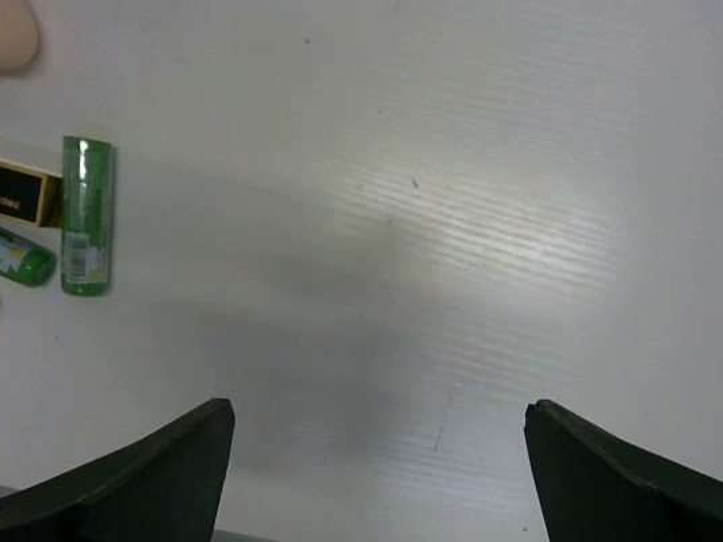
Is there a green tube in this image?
yes

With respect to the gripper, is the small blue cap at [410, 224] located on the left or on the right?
no small blue cap in this image

